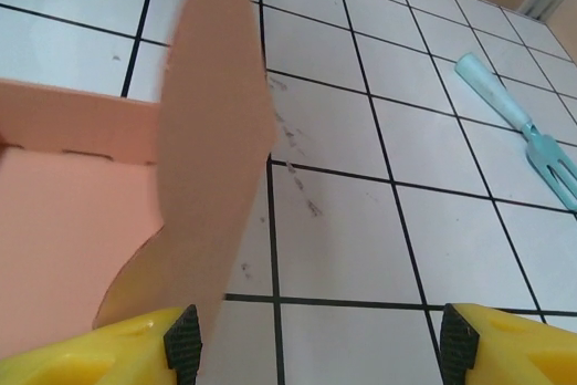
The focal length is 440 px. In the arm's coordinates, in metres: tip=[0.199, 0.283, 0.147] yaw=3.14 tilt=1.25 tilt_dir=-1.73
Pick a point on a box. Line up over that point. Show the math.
Box: pixel (76, 181)
Going straight down, the gripper lands: below the image
Offset right in the image ≈ -0.085 m
Offset up in the image ≈ 0.122 m
Image right, in the arm's axes = (cos(yaw), sin(yaw)) = (cos(3.14), sin(3.14)) = (-1.000, 0.002)
Image up, in the arm's axes = (-sin(yaw), cos(yaw)) = (-0.002, -1.000)
Move = offset right × image right + offset up × image up = -0.085 × (-1.000, 0.002) + 0.122 × (-0.002, -1.000) = (0.085, -0.122) m
Goal = tip + move = (0.199, 0.283) + (0.085, -0.122) = (0.284, 0.161) m
Distance to move = √(0.085² + (-0.122)²) = 0.149 m
Lined up to begin with (within 0.02 m)? 0.149 ≥ 0.02, so no
